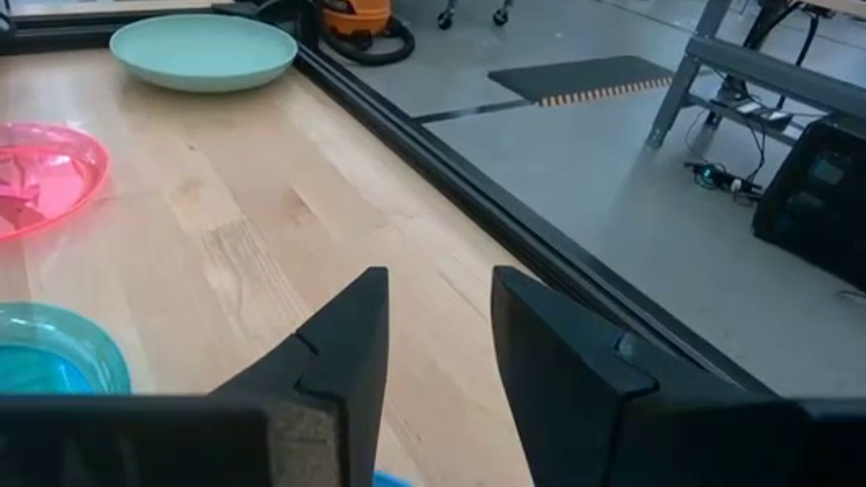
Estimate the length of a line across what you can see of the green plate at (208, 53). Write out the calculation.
True size ≈ 18.8 cm
Edge pixels: (113, 53), (294, 53)
Size in pixels = 294 − 113 = 181 px
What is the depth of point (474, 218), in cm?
42.3
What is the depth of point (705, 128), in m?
2.91
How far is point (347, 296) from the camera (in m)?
0.09
